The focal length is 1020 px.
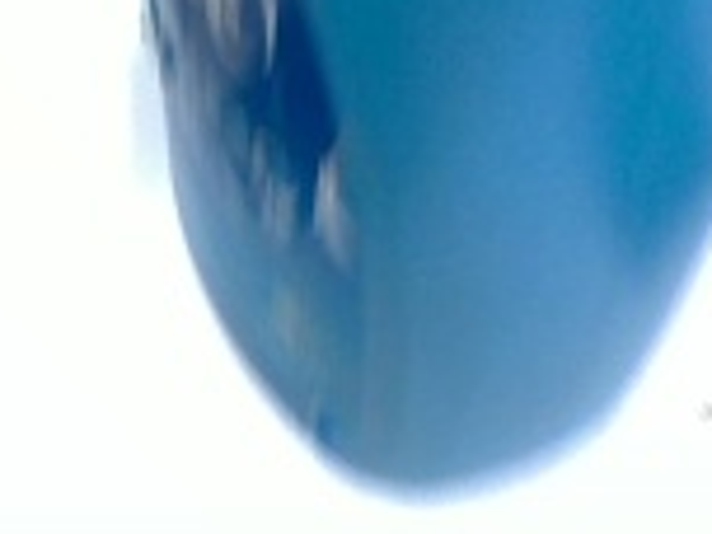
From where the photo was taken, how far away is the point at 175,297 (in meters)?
0.318

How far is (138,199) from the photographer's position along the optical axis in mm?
341

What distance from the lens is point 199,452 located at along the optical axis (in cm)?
28.8

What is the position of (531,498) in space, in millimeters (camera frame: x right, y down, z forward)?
(46, 62, 286)

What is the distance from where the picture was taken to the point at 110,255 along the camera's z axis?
32.7cm

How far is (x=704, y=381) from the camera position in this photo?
0.309 metres

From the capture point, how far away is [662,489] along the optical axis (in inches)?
11.38

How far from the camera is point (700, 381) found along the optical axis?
1.015 feet

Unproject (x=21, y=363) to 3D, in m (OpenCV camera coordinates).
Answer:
(-0.102, 0.029, 0.302)

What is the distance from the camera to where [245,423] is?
0.294 metres

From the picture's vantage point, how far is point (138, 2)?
0.402 metres

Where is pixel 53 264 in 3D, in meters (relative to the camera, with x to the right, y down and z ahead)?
(-0.099, -0.001, 0.324)
